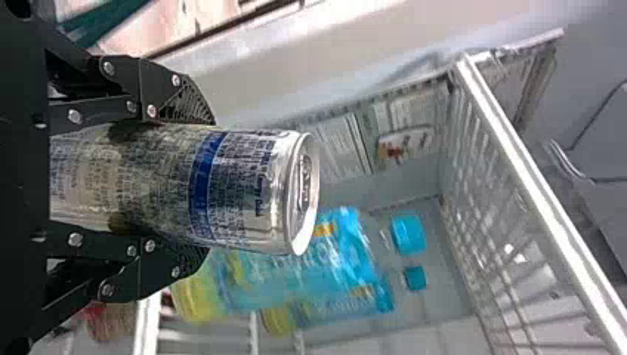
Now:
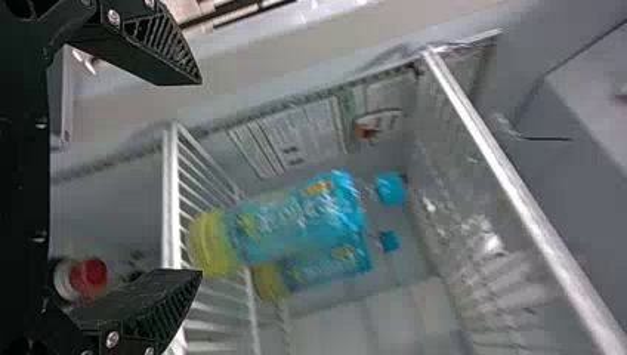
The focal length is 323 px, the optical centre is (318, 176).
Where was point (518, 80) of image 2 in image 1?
[584, 90]
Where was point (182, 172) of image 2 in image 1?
hidden
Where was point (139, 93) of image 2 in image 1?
hidden
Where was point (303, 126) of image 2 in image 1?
[319, 145]
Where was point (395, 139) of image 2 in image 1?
[427, 159]
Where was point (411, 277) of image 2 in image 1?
[444, 314]
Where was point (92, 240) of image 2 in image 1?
hidden
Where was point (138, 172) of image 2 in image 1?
hidden
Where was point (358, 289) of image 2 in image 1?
[382, 322]
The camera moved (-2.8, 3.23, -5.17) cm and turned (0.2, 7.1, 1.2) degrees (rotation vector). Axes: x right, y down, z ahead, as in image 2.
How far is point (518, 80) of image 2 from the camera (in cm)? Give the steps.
In image 1: (584, 90)
Lens distortion: small
With the camera's turn undone = (584, 90) rotated by (-0.2, -7.1, -1.2) degrees = (521, 94)
Shift in y = 94 - 80 = 14 px
Pixels from centre = 94 - 176 = -82 px
Depth = (focal length · move down - pixels from centre · move ahead) / shift = (323 · 3.23 - (-82) · (-5.17)) / 14 = (1043.29 - 423.94) / 14 = 619.35 / 14 = 44.2 cm
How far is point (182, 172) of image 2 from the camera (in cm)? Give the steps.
In image 1: hidden, so can't triangulate
Depth ≈ 33.3 cm
